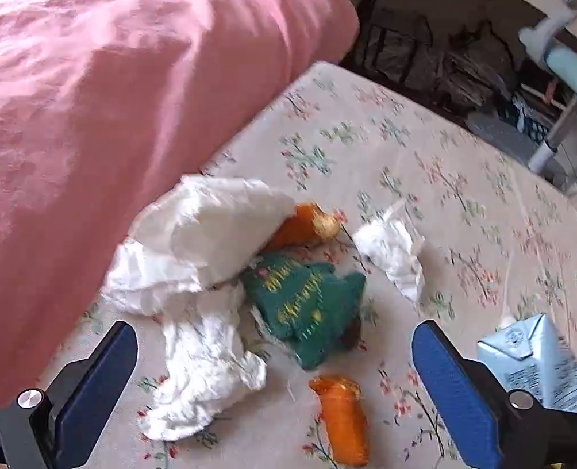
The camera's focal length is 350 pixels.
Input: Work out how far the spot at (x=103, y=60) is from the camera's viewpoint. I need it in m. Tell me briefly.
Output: Roughly 0.196 m.
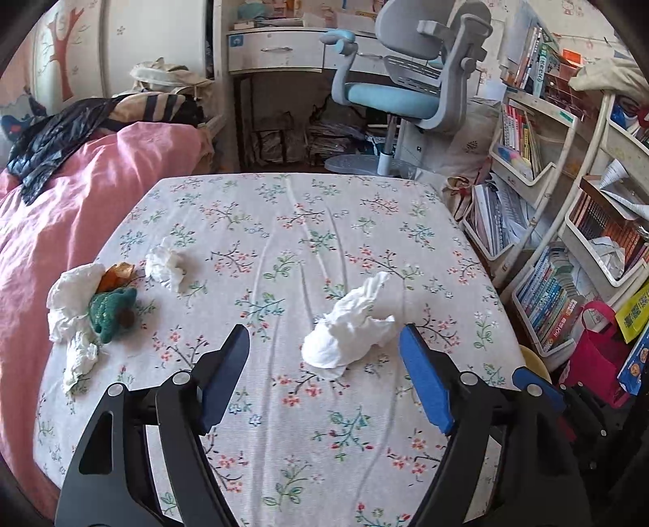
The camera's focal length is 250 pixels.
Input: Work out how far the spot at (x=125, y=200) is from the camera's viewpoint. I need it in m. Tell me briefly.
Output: Roughly 0.306 m.
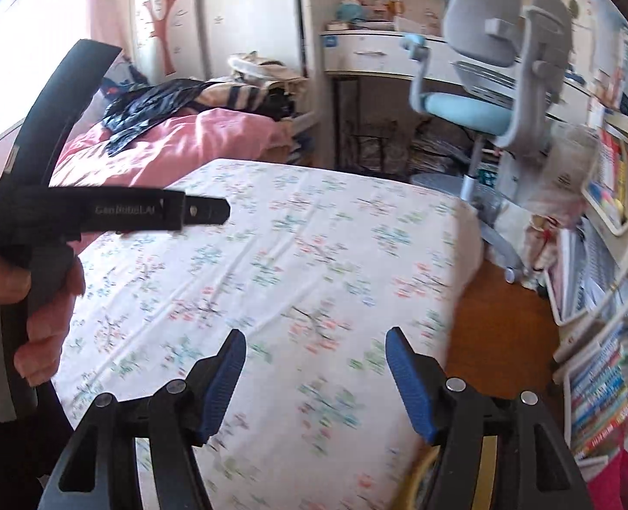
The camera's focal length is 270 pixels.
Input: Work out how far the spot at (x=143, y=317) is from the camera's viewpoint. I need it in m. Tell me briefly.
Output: Roughly 0.215 m.
